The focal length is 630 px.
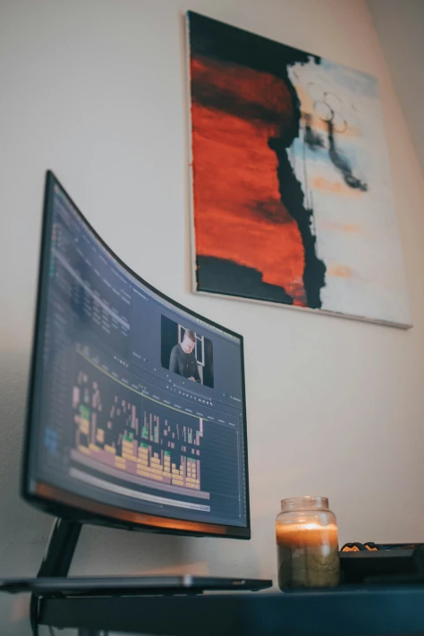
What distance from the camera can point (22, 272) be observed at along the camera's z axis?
133 centimetres

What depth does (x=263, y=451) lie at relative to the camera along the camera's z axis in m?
1.53

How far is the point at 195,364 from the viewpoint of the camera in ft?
3.94

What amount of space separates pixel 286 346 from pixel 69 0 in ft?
3.54

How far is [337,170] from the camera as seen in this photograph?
6.50 ft

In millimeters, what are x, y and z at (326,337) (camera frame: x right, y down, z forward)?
(324, 56, 1778)

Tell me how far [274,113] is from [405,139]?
0.61m

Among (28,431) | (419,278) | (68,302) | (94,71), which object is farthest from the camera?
(419,278)

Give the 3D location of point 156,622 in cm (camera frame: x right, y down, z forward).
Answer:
(-5, 30, 62)

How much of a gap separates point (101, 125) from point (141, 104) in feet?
0.53

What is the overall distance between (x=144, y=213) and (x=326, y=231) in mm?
587

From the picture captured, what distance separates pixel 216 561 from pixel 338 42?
1.77 m

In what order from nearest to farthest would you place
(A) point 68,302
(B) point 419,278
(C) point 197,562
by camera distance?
1. (A) point 68,302
2. (C) point 197,562
3. (B) point 419,278

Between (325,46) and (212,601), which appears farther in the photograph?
(325,46)

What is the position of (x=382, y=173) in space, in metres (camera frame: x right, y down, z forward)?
(0.57, -0.48, 2.09)

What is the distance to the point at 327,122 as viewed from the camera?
2.03 m

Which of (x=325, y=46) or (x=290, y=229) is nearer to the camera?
(x=290, y=229)

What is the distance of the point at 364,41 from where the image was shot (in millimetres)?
2310

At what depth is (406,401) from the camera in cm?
184

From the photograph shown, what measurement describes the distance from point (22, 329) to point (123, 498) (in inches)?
20.3

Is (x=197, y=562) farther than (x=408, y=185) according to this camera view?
No

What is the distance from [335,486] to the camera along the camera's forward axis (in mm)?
1604

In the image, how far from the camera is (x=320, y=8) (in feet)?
7.33
